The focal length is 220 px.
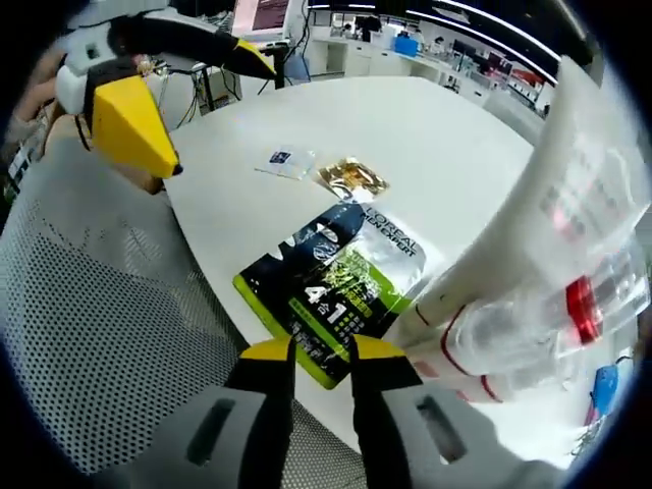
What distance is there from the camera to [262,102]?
0.373m

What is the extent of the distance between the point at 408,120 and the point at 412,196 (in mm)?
241

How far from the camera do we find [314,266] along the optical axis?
0.175 meters

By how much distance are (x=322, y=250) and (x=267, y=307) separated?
0.067 meters

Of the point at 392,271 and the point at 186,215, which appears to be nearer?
the point at 392,271

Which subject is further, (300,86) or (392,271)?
(300,86)

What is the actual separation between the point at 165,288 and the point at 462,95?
8.114 feet

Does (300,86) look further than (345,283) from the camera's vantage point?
Yes

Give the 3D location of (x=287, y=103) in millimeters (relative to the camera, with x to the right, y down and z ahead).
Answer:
(-75, -287, 367)

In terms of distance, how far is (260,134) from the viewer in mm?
290

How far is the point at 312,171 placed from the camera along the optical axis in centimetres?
24.4

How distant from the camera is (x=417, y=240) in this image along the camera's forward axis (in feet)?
0.647

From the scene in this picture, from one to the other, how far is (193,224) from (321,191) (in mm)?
142

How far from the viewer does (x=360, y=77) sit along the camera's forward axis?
54.5 cm

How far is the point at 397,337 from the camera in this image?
0.143 metres

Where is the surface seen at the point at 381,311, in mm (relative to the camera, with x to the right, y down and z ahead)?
(44, 52, 156)

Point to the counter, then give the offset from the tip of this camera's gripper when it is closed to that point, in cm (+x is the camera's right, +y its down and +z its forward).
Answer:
(448, 153), offset (20.6, -21.4, 17.9)

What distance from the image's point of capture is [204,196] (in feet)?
0.708
